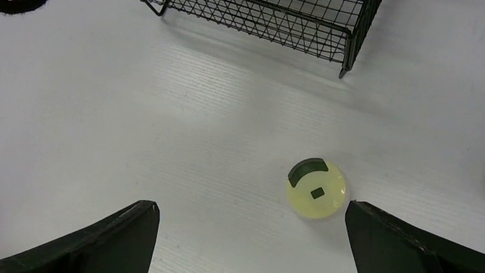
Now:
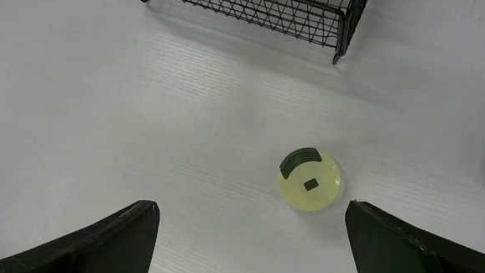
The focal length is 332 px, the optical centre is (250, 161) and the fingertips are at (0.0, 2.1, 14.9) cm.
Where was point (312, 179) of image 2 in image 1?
[318, 188]
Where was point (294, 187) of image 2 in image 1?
[301, 196]
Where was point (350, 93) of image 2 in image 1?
[355, 106]
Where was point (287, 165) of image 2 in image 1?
[295, 175]
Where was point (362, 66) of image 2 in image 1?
[367, 81]
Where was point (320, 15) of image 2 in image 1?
[327, 32]
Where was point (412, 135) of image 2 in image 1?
[415, 148]
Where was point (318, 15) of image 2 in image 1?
[326, 32]
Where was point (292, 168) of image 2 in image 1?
[299, 177]
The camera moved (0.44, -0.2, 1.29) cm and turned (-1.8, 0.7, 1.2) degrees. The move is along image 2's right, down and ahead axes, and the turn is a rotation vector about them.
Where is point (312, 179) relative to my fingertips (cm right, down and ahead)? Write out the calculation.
Match in image 1: (318, 188)
Lens distortion: small
Corrected for the turn = (318, 188) rotated by (1.8, -0.7, -1.2) degrees = (314, 176)
Disparity in y = 176 - 179 = -3 px, too small to triangulate
Estimated depth ≈ 24.0 cm
Right of the camera = (x - centre x) · depth / focal length = (312 - 250) · 24.0 / 332 = 4.5 cm
Down from the camera = (y - centre y) · depth / focal length = (179 - 161) · 24.0 / 332 = 1.3 cm
Offset = (right, down, depth) - fingertips = (4.5, 1.3, 24.0) - (0.0, 2.1, 14.9) = (4.5, -0.8, 9.1) cm
If I closed now, would that point be between the fingertips? no
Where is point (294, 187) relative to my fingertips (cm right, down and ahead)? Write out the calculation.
Match in image 1: (301, 196)
Lens distortion: small
Corrected for the turn = (301, 196) rotated by (1.8, -0.7, -1.2) degrees = (297, 184)
Disparity in x = 297 - 294 = 3 px, too small to triangulate
Estimated depth ≈ 24.3 cm
Right of the camera = (x - centre x) · depth / focal length = (294 - 250) · 24.3 / 332 = 3.2 cm
Down from the camera = (y - centre y) · depth / focal length = (187 - 161) · 24.3 / 332 = 1.9 cm
Offset = (right, down, depth) - fingertips = (3.2, 1.9, 24.3) - (0.0, 2.1, 14.9) = (3.2, -0.2, 9.4) cm
If I closed now, would that point be between the fingertips? no
